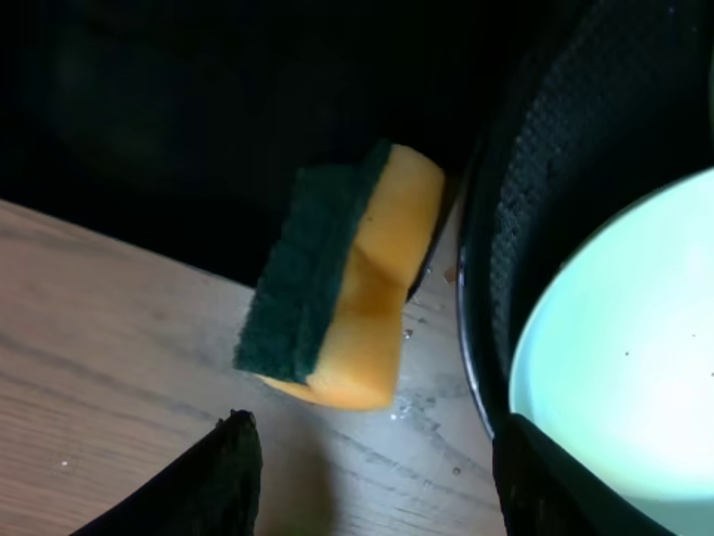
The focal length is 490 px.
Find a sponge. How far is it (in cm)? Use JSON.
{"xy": [322, 334], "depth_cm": 14.4}
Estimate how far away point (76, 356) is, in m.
0.24
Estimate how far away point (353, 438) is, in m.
0.25
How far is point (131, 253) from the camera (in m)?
0.22
